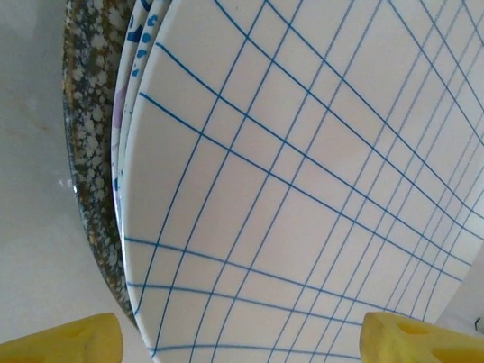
Which way, left or right, should you tell someone standing behind the camera and facing the same way to turn so the white grid-lined plate at (x=323, y=148) is straight ahead? Format: JSON Answer: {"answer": "right"}
If this photo were mirrored left to right, would the part of the white grid-lined plate at (x=323, y=148) end up on the left half? Format: JSON Answer: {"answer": "yes"}
